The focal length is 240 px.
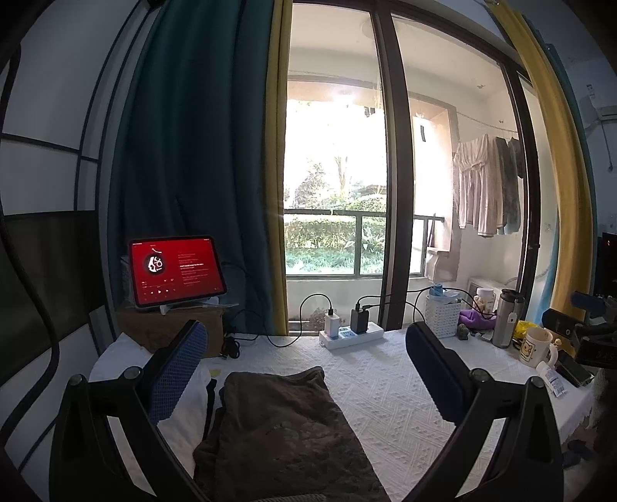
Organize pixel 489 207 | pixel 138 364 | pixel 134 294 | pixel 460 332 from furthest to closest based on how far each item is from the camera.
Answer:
pixel 489 207
pixel 460 332
pixel 134 294
pixel 138 364

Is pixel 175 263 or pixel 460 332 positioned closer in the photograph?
pixel 175 263

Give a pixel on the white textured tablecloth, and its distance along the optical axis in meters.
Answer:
(385, 394), 0.414 meters

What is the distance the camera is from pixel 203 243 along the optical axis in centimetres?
59.2

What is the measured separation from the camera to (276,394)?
1.275 ft

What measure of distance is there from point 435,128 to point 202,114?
7.647 feet

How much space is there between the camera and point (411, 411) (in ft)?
1.149

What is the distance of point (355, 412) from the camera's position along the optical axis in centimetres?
36.8

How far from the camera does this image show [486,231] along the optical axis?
129.9 cm

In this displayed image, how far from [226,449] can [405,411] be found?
1.068 ft

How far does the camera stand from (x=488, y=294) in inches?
24.35

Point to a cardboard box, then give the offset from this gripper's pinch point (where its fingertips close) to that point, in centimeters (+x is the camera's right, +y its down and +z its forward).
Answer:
(169,328), offset (-31.1, 12.9, 32.8)

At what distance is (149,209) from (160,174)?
0.104 metres

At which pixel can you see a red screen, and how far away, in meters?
[176, 268], 0.515 meters

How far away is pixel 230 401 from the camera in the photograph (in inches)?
13.14

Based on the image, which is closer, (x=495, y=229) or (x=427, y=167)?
(x=495, y=229)

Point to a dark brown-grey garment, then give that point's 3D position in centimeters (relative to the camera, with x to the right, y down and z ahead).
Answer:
(285, 429), at (-3.2, 27.5, 30.3)

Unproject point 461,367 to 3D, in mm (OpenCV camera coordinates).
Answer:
(58, 42, 68)

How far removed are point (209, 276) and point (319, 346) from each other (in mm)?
349

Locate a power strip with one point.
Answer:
(351, 334)

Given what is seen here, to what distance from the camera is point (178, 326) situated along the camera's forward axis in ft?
1.536

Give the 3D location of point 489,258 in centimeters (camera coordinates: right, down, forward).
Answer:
(217.4, 3.6, 219.8)
